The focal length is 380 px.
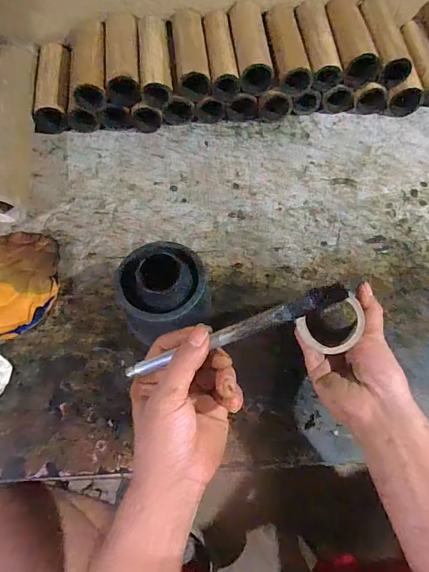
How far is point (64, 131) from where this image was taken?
2.221 feet

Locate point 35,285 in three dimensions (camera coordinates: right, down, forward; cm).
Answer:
(-24.5, 0.0, 51.8)

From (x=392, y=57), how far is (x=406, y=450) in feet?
1.931

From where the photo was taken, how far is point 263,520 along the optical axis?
858 millimetres

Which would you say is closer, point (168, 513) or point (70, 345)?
point (168, 513)

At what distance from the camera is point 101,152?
2.158 feet

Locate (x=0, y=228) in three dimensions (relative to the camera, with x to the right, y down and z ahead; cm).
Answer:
(-33.0, -8.9, 58.2)

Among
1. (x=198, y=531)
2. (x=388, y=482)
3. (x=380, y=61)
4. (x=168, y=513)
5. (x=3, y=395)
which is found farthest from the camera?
(x=198, y=531)

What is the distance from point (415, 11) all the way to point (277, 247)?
0.536 meters

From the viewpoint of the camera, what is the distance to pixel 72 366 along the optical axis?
47.5cm

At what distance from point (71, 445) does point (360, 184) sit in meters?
0.556

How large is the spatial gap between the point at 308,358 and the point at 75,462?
284 millimetres

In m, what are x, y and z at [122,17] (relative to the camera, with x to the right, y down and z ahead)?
(-0.162, -0.475, 0.670)

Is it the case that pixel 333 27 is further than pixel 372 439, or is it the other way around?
pixel 333 27

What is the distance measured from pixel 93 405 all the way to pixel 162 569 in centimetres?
21.7

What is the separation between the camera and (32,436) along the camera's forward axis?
0.438 m

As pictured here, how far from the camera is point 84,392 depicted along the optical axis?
18.16 inches

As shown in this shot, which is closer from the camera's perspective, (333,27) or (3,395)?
(3,395)

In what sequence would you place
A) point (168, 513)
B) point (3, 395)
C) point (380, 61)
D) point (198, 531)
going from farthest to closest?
point (198, 531), point (380, 61), point (3, 395), point (168, 513)

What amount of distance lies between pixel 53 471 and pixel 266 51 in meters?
0.675

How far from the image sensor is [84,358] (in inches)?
18.86

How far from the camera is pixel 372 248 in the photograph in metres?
0.554

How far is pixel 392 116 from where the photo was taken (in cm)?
66.5
